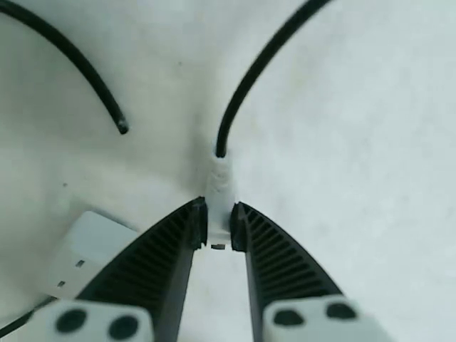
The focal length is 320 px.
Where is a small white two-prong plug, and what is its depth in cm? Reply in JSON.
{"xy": [219, 187], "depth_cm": 12.0}
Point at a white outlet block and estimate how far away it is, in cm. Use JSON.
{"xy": [89, 249], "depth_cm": 14.0}
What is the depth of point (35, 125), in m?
0.11
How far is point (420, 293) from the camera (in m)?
0.18
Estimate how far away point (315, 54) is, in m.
0.09
